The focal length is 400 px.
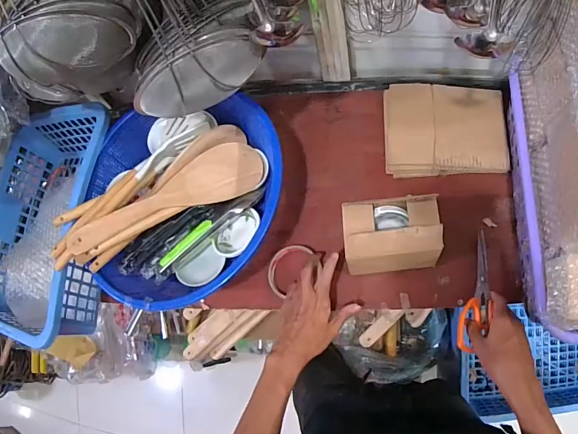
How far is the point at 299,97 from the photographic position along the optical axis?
0.738 metres

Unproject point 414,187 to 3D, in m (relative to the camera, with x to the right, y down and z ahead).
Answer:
(0.207, -0.050, 0.643)

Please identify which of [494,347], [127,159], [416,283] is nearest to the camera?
[494,347]

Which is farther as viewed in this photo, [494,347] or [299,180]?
[299,180]

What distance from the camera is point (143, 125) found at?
25.58 inches

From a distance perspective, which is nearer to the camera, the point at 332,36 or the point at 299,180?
the point at 332,36

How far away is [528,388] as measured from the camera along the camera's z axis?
38.4 cm

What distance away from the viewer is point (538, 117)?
0.454 m

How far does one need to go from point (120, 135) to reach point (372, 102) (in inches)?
17.68

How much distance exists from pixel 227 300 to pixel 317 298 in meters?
0.177

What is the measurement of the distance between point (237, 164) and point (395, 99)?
11.52 inches

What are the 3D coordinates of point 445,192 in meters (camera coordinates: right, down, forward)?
(0.258, -0.043, 0.630)

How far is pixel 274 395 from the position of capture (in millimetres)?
473

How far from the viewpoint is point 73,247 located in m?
0.521

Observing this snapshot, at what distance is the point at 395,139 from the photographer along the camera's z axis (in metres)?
0.637

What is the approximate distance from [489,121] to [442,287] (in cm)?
29.5

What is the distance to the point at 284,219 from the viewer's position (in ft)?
2.236

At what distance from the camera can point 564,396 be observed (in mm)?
770

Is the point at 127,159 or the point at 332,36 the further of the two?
the point at 127,159

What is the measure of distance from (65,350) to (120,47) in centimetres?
88.4

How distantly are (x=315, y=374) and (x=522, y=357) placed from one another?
0.442 m

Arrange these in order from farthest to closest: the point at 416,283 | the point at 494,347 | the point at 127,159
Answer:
the point at 127,159 > the point at 416,283 > the point at 494,347

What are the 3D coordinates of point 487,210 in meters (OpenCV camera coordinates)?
(0.319, -0.014, 0.597)
